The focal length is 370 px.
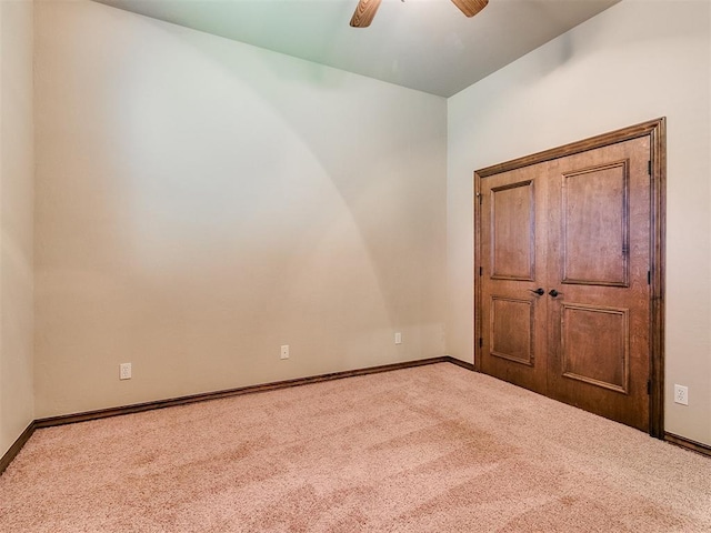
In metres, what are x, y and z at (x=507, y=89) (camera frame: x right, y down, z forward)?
(1.44, -1.69, 3.52)

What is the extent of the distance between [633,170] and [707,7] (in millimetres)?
975

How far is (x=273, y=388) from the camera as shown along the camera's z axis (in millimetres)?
3287

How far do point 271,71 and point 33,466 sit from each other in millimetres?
3256

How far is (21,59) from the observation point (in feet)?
7.59

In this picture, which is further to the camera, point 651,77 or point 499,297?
point 499,297

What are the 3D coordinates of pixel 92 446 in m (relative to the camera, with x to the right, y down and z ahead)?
(-1.60, 1.10, 2.26)

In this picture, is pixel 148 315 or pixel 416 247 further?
pixel 416 247

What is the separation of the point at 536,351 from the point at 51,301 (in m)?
3.78

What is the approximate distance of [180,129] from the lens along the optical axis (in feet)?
9.64

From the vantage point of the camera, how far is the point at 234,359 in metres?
3.16

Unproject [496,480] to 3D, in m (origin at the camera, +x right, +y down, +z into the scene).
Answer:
(0.72, 1.09, 1.89)

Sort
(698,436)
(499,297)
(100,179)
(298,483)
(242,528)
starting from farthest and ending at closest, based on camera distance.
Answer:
(499,297) > (100,179) > (698,436) > (298,483) > (242,528)

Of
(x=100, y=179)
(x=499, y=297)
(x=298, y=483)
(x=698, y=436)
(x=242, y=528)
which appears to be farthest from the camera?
(x=499, y=297)

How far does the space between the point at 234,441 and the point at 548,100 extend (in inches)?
141

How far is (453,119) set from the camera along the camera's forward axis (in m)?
4.17

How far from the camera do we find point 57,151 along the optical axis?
8.44ft

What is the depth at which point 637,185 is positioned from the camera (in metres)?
2.55

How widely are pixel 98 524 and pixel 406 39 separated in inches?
145

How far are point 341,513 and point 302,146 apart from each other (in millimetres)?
2867

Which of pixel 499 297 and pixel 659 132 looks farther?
pixel 499 297

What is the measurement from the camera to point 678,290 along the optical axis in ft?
7.72

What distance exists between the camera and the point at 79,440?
2.34 meters
